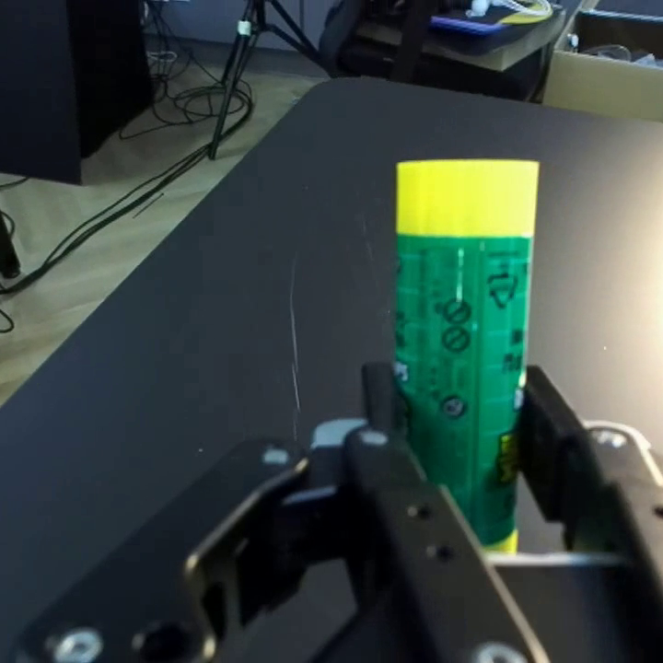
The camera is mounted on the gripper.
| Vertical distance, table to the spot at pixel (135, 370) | 0.00 m. |
